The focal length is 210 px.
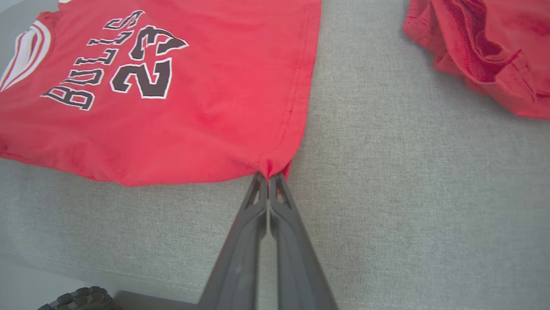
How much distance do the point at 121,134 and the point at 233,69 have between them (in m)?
0.13

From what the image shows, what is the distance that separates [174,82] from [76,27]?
0.737ft

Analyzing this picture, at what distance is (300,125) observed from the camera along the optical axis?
186 millimetres

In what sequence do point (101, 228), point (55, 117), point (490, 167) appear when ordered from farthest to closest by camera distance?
point (55, 117) > point (101, 228) > point (490, 167)

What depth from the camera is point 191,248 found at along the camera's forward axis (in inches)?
7.04

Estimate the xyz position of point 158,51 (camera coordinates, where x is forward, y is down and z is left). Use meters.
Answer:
(0.228, -0.132, 0.129)

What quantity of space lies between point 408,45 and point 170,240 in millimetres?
296

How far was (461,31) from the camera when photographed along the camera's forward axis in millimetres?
163

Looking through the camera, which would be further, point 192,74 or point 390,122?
point 192,74

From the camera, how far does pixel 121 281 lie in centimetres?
18.0

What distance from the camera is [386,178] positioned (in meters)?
0.17

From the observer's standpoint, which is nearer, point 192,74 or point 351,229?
point 351,229

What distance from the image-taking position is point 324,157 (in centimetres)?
18.3

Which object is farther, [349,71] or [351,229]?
[349,71]

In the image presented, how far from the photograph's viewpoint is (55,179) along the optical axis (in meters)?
0.21

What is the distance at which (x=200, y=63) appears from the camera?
22.4 cm

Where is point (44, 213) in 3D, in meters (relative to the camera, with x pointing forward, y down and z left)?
(0.201, 0.043, 0.233)

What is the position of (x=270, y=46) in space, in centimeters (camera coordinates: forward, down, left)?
(22.7, -13.6, 0.5)

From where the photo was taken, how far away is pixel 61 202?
20.2cm

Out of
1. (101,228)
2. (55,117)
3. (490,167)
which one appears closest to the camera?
(490,167)

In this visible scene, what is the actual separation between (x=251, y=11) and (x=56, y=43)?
0.924 ft

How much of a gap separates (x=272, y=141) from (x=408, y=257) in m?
0.14

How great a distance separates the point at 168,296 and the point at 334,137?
0.645 feet
